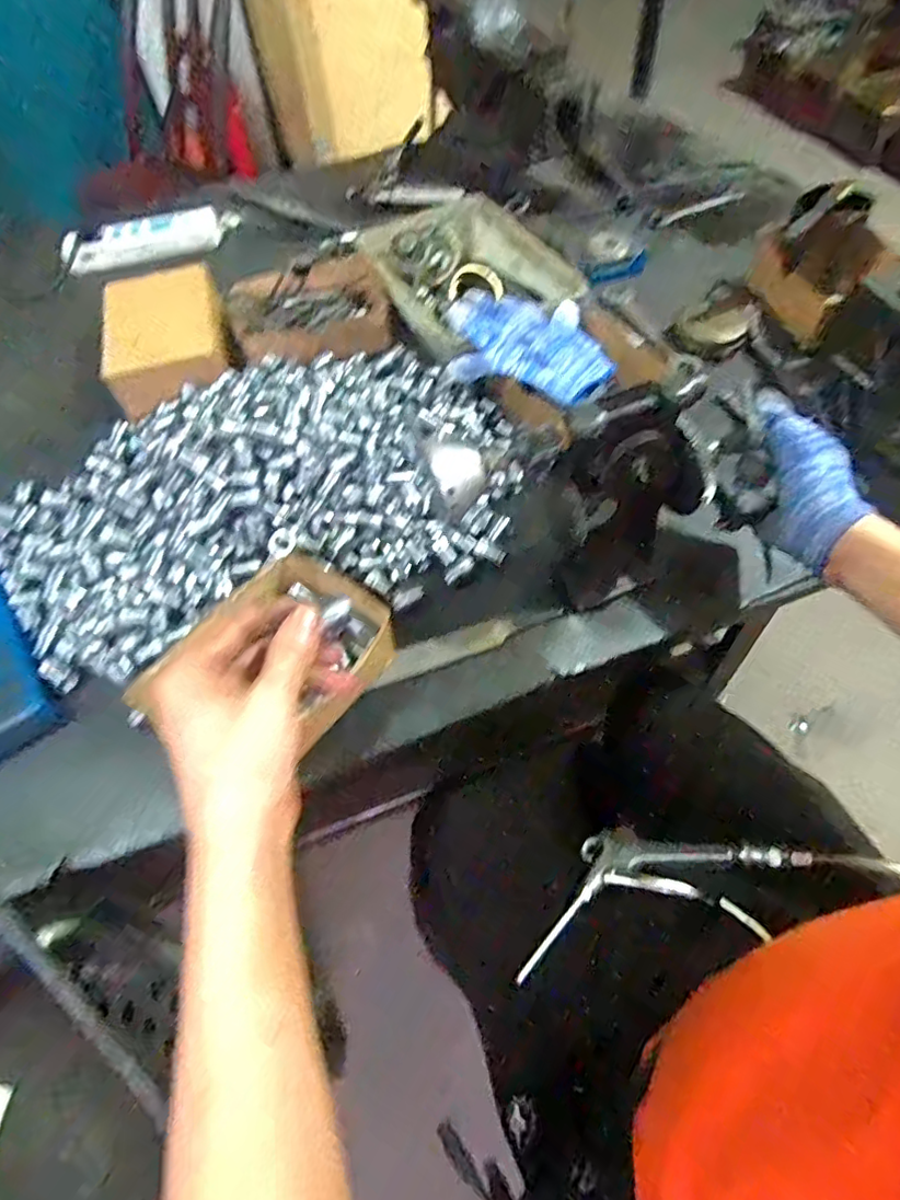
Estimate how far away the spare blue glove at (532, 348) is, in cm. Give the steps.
Opposite edges: (449, 309), (608, 383)
True span: about 17.5 cm
Span in pixels = sqrt((608 - 449)^2 + (383 - 309)^2) = 175 px
Focal length: about 620 px
Depth = focal length * true span / span in pixels = 620 * 17.5 / 175 = 62.0 cm
